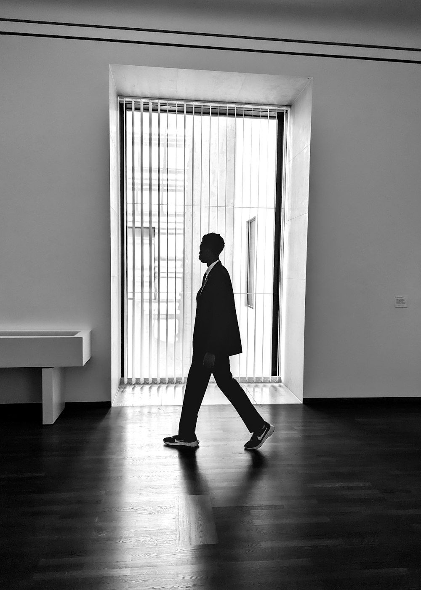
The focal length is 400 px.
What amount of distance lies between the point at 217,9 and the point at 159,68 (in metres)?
0.82

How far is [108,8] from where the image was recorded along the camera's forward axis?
154 inches

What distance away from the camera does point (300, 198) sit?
4.38 meters

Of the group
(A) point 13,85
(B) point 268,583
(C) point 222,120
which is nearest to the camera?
(B) point 268,583

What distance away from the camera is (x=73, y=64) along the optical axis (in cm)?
389

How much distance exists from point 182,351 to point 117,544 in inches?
111

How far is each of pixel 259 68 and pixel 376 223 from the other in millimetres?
1995

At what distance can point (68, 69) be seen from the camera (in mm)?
3895

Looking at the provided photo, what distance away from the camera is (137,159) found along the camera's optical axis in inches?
181

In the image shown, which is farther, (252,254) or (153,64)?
(252,254)

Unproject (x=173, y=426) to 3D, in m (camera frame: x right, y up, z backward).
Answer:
(-0.33, -1.16, -3.55)

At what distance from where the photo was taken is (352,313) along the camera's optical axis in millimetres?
4336

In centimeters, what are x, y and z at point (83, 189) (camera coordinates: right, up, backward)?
(-125, 103, -397)

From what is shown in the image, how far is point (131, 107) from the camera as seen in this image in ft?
15.2

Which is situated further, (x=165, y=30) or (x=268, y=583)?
(x=165, y=30)

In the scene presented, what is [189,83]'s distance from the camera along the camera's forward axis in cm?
420

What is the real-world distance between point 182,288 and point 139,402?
1.39 metres

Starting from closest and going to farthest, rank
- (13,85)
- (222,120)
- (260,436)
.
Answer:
(260,436), (13,85), (222,120)

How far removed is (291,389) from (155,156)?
308cm

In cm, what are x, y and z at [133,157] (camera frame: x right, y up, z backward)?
(-87, 155, -457)

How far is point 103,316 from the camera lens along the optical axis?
160 inches

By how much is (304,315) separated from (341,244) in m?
0.85
